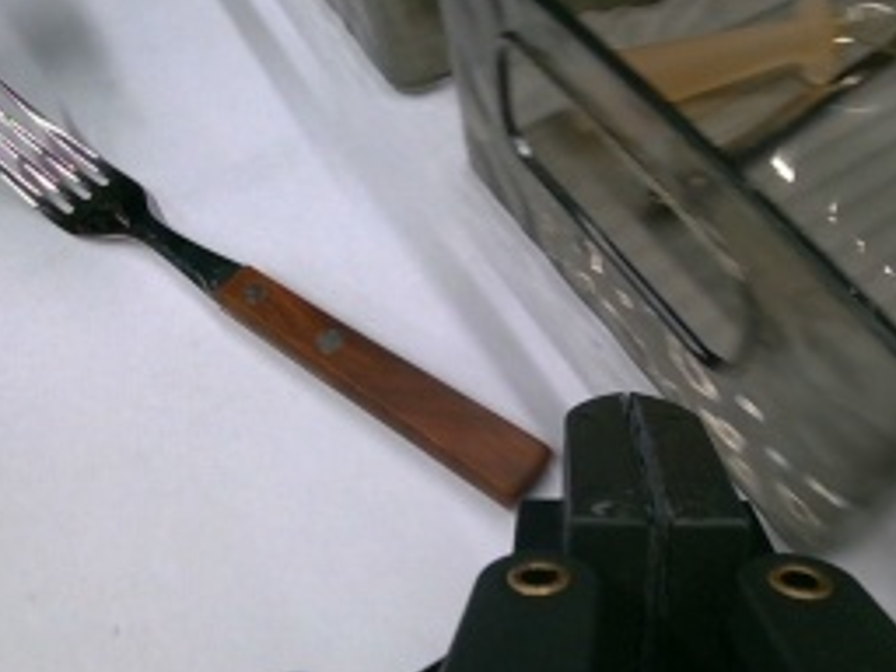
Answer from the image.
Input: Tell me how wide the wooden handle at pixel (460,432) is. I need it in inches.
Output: Roughly 0.5 inches.
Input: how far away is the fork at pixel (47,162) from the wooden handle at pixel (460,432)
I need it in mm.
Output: Roughly 169 millimetres.
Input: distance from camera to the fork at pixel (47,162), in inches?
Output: Roughly 9.1 inches.
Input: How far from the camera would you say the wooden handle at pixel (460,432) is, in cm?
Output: Roughly 16.9 centimetres.
